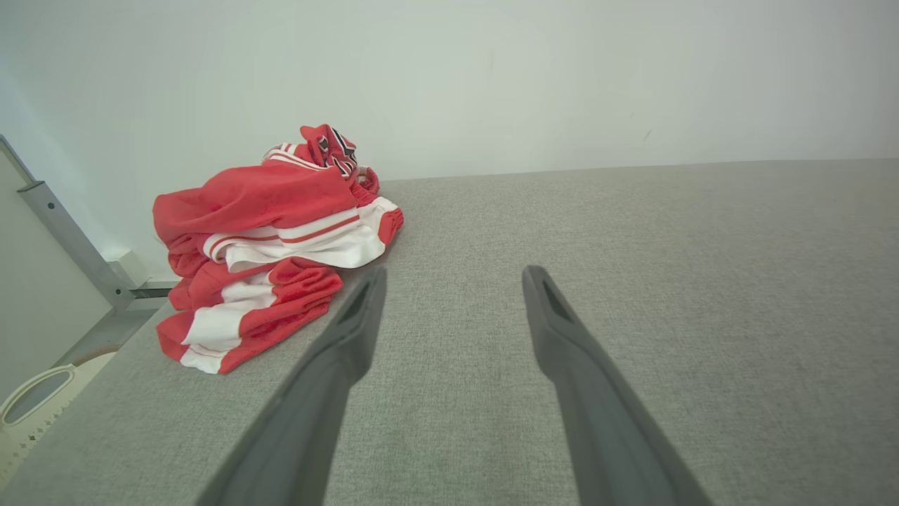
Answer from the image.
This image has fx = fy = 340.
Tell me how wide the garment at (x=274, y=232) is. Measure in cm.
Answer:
approx. 14.1 cm
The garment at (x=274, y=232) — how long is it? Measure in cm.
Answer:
approx. 24.8 cm
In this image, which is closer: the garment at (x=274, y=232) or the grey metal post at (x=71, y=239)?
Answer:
the garment
